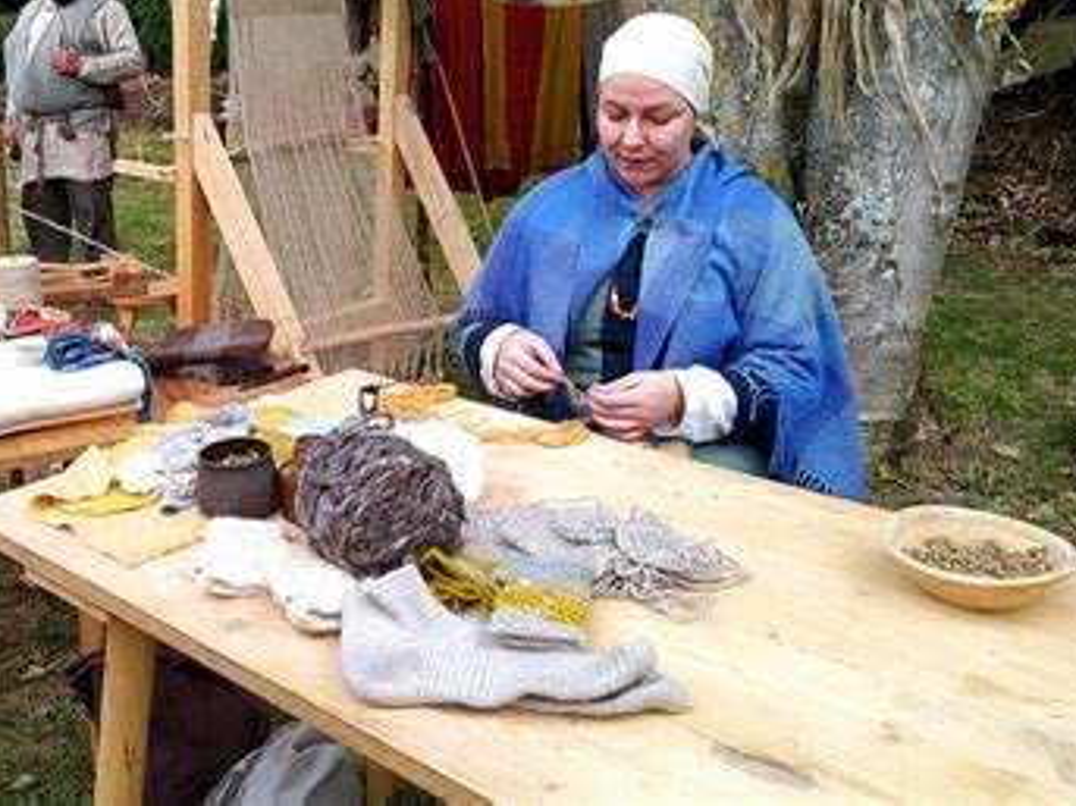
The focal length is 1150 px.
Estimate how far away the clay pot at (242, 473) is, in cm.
144.8
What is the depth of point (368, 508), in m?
1.288
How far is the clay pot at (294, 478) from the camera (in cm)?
144.8
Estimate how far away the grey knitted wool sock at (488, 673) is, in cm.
108.0
